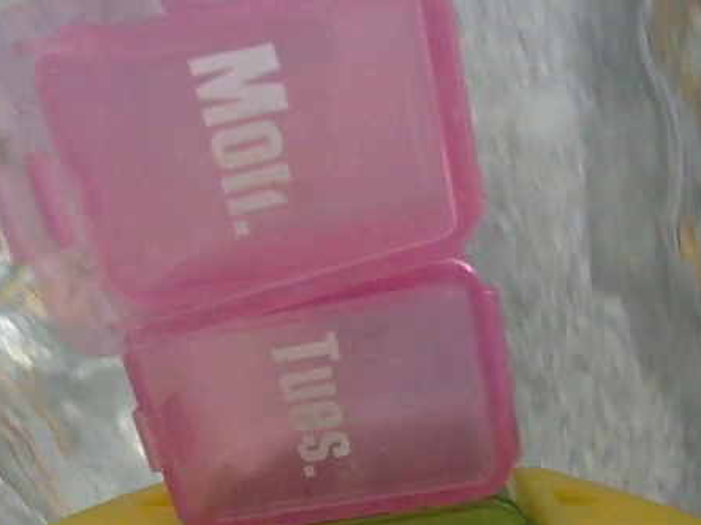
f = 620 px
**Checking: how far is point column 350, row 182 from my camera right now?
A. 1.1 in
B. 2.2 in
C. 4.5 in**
B. 2.2 in

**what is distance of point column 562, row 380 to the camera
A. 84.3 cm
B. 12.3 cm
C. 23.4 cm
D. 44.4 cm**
B. 12.3 cm

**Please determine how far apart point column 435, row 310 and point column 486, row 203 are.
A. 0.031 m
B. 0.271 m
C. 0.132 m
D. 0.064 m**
D. 0.064 m

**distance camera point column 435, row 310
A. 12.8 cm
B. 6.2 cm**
B. 6.2 cm

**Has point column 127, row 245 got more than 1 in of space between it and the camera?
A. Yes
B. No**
A. Yes

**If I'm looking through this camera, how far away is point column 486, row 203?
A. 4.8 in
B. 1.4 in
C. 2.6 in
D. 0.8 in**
A. 4.8 in

